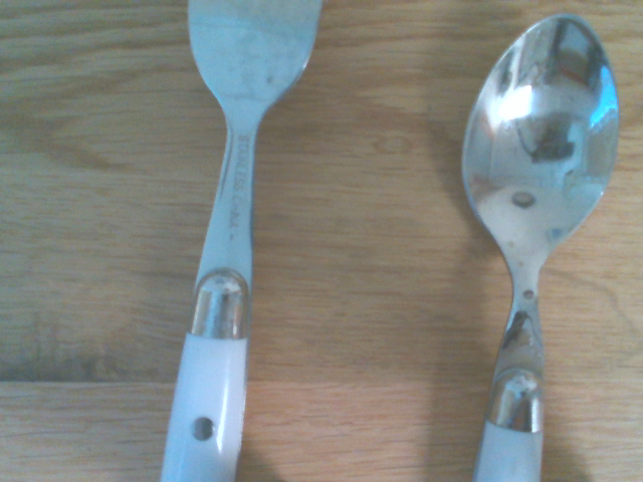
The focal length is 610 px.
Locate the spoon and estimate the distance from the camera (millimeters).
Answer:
(538, 192), 134 millimeters

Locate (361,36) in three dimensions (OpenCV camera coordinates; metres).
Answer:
(0.009, -0.048, 0.148)

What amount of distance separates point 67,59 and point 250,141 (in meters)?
0.052

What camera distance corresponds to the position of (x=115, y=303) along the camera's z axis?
143 mm

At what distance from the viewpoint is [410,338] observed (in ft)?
0.481

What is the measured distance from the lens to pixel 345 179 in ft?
0.482

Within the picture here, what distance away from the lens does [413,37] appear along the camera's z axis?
148 millimetres

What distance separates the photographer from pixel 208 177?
0.145 m

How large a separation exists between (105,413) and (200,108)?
0.074 m

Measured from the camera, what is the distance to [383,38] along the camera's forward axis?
0.148 m

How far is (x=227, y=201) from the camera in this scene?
0.130 metres

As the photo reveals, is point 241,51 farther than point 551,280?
No

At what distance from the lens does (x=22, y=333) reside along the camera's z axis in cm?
14.2

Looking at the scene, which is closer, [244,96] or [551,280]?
[244,96]

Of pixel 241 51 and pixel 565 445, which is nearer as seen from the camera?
pixel 241 51

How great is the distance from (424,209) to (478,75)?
3.5cm

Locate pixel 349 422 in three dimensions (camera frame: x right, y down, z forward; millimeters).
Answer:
(6, 44, 145)
